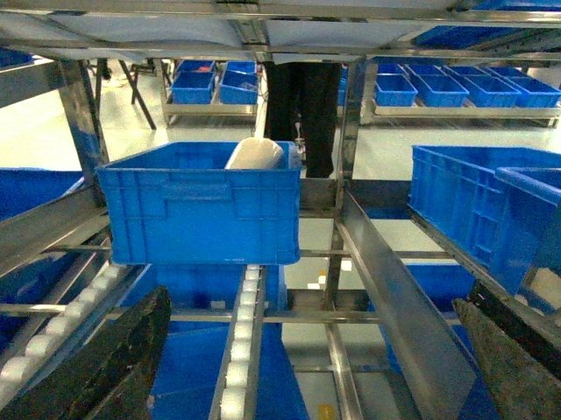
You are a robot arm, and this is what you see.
In the wrist view, how should the gripper be shifted to sit in line with the roller track at pixel (246, 351)? Measure in metres. Answer: Left by 0.055m / down by 0.266m
Distance the end effector must still advance to draw even with the roller track at pixel (246, 351)? Measure in metres. Answer: Approximately 0.195m
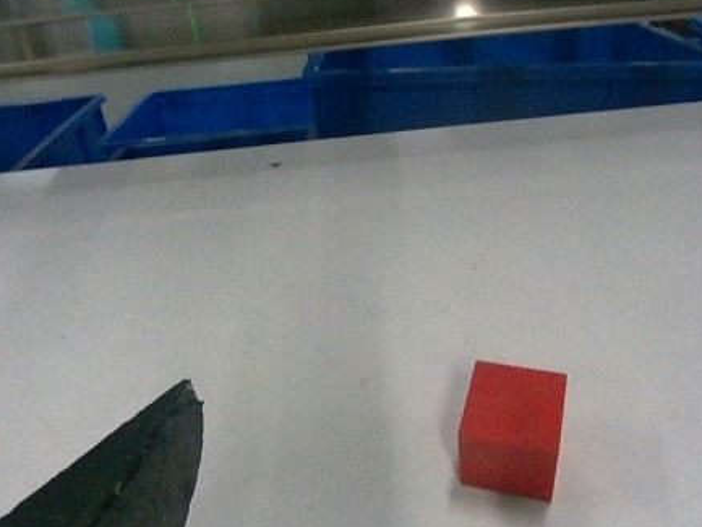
In the wrist view, how should the gripper be shifted to sit in line with the magnetic block at pixel (513, 427)? Measure in metres. Answer: Right by 0.026m / down by 0.095m
Distance the end effector must still advance to draw even with the magnetic block at pixel (513, 427)? Measure in metres. Answer: Approximately 0.093m
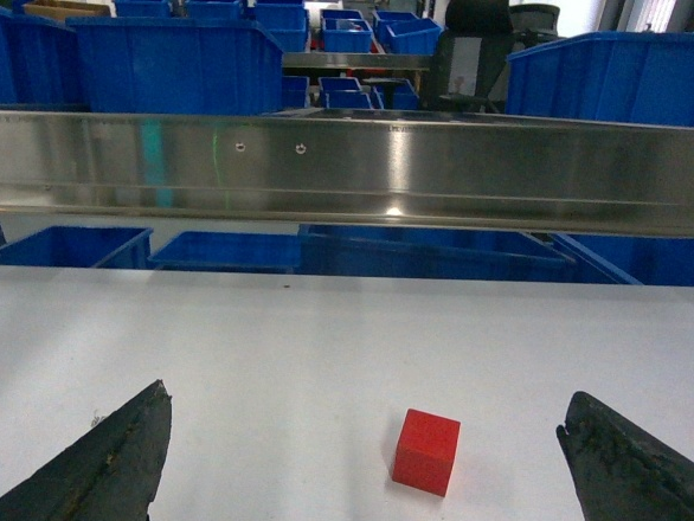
In the wrist view, how should the gripper be shifted to sit in line with the red block at pixel (424, 450)? Measure in metres. Answer: Right by 0.051m / down by 0.158m
Distance the end effector must still advance to draw even with the red block at pixel (424, 450)? Measure in metres. Answer: Approximately 0.128m
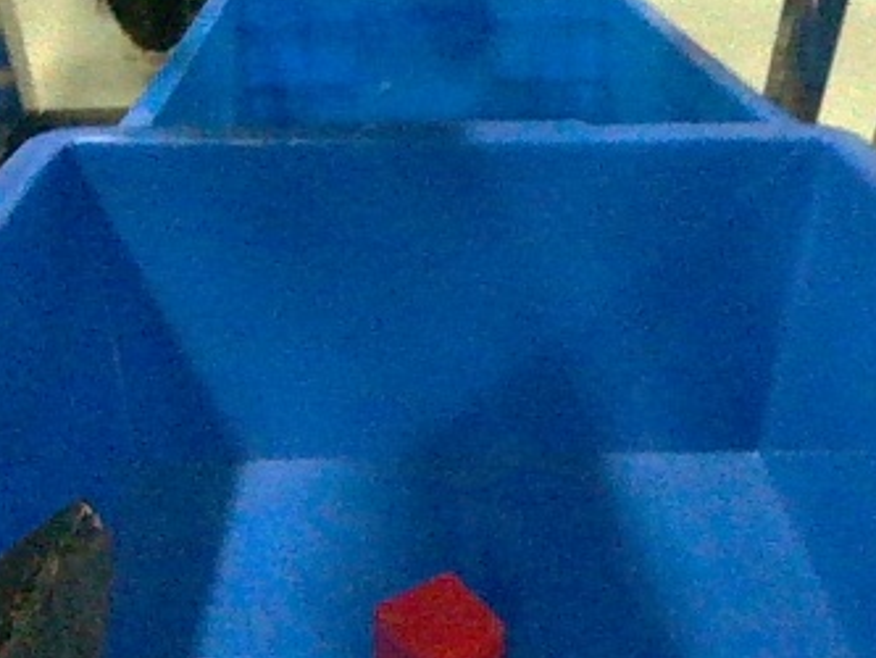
In the wrist view, how should the gripper be shifted to sit in line with the block at pixel (440, 648)? Measure in metres. Answer: Left by 0.016m / down by 0.225m
Distance the end effector must still advance to draw even with the block at pixel (440, 648)? Measure in metres. Answer: Approximately 0.188m
